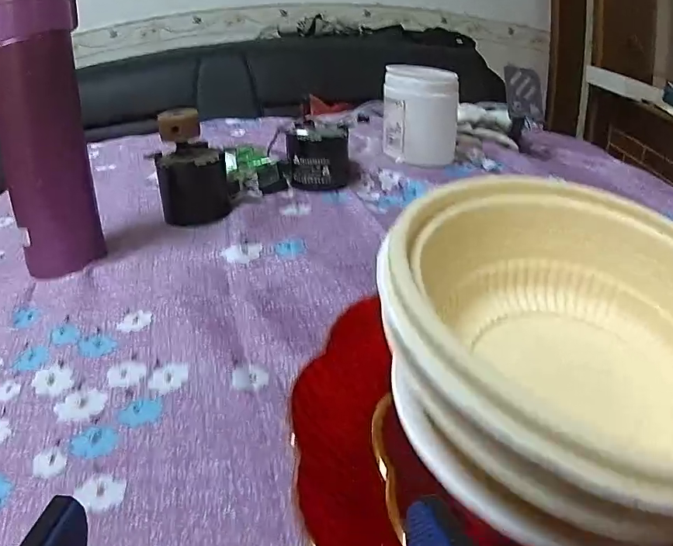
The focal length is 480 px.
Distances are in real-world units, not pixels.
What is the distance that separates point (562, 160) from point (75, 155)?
58.8 cm

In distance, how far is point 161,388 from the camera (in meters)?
0.213

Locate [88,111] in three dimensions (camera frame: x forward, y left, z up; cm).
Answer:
(131.0, 74.2, 55.0)

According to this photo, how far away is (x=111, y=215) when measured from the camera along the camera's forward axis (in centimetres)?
39.6

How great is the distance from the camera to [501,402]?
0.089 metres

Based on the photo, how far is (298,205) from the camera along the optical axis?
0.411 m

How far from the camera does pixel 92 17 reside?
1372 mm

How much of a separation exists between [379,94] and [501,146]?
94.9 cm

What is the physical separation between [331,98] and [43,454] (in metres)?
1.416

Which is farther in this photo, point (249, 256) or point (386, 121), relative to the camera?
point (386, 121)

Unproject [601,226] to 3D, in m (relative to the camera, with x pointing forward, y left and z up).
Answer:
(0.180, -0.112, 0.025)

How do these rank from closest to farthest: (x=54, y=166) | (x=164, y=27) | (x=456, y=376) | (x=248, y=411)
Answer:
(x=456, y=376)
(x=248, y=411)
(x=54, y=166)
(x=164, y=27)

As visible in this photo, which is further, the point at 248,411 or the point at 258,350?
the point at 258,350

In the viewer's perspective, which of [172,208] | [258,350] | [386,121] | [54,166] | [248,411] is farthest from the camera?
[386,121]

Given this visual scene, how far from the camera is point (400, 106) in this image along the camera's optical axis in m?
0.499

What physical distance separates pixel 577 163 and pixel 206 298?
556 millimetres

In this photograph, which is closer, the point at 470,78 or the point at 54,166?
the point at 54,166

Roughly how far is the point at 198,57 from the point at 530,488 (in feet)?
5.140

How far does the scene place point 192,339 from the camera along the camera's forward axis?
24.4 cm

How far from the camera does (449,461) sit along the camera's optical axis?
0.111 meters

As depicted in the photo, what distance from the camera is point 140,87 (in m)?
1.329

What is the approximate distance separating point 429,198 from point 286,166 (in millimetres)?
299

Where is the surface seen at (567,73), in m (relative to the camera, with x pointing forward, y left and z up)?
(1.506, -0.866, 0.764)
